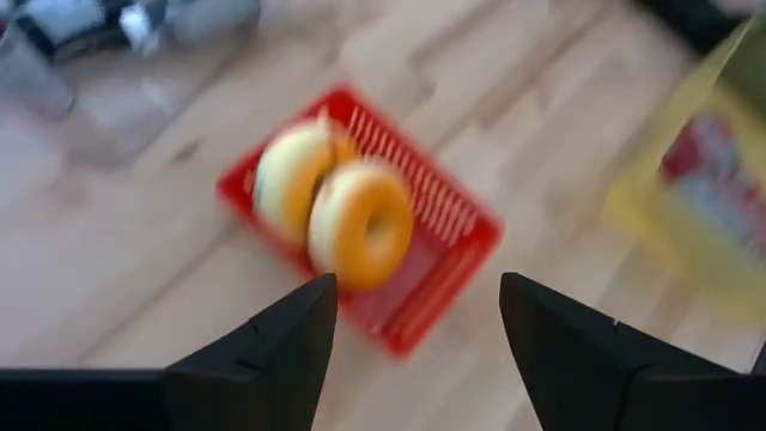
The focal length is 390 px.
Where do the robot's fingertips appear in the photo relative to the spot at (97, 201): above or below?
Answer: below
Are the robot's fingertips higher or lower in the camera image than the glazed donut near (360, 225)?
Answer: lower
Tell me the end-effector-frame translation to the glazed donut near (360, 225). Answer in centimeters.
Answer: left 2.5 centimetres / down 2.5 centimetres / forward 11.3 centimetres
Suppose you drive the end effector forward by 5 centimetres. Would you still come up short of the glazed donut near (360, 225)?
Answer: yes
